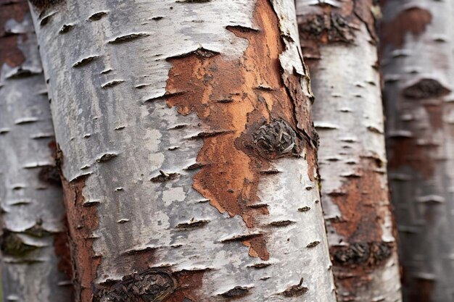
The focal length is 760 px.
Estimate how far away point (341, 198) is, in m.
0.740
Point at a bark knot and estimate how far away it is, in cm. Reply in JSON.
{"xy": [275, 140], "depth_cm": 55.2}
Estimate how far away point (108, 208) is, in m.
0.557
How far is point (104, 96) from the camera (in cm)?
55.6
